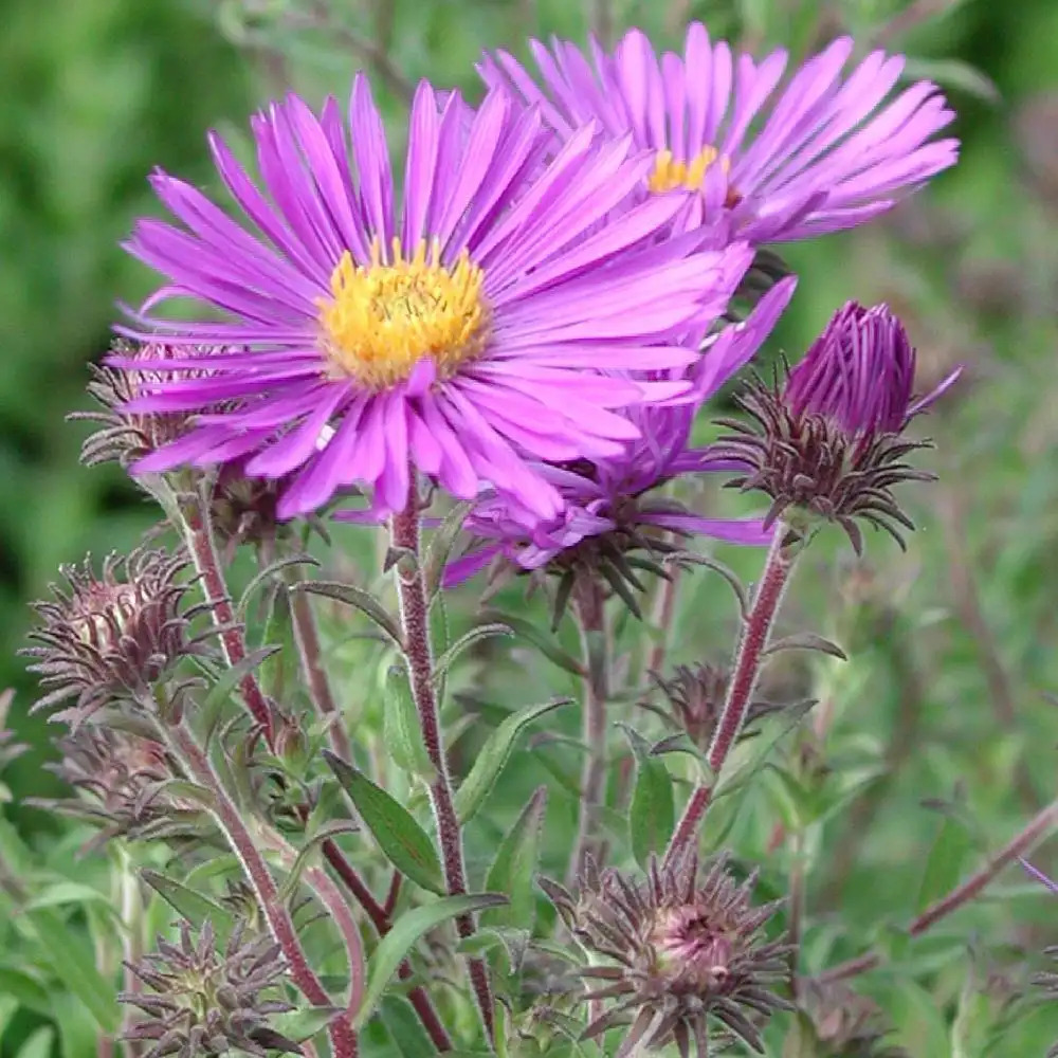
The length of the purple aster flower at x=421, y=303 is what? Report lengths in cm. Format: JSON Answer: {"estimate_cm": 4}
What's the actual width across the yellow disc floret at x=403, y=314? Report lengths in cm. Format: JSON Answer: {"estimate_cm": 1}
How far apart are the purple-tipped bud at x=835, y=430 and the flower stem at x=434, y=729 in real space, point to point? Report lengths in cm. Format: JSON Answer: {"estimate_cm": 3}
